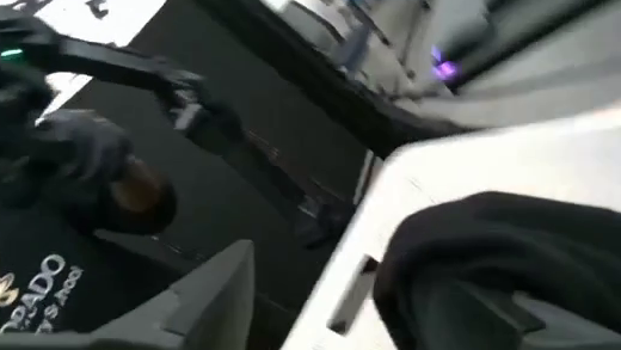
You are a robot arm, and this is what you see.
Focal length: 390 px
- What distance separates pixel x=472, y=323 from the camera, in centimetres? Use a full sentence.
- The camera is separated from pixel x=472, y=323 by 7.2 centimetres.
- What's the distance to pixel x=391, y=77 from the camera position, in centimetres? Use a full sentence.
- In camera coordinates, pixel x=391, y=77 has a depth of 346.7 centimetres.
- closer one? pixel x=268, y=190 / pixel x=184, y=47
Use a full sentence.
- Looking at pixel x=268, y=190 and pixel x=184, y=47, the camera sits closer to pixel x=268, y=190.
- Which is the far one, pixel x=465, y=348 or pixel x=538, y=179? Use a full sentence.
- When pixel x=465, y=348 and pixel x=538, y=179 are compared by camera distance, the farther is pixel x=538, y=179.
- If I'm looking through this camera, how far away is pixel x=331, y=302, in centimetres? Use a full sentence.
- Pixel x=331, y=302 lies at roughly 31.4 centimetres from the camera.
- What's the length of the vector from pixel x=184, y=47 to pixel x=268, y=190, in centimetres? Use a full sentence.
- distance from pixel x=184, y=47 to pixel x=268, y=190 is roughly 186.6 centimetres
